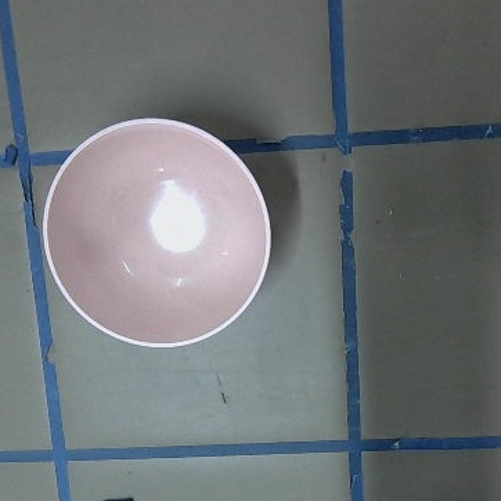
**Planning a pinch grasp on the pink bowl: how wide is it?
(A) 76 mm
(B) 147 mm**
(B) 147 mm

